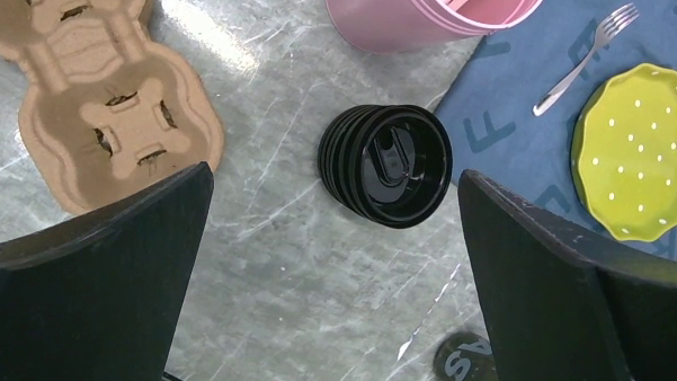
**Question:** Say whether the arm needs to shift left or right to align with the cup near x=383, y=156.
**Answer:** right

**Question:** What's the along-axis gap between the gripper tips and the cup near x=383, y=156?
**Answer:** 11.0 centimeters

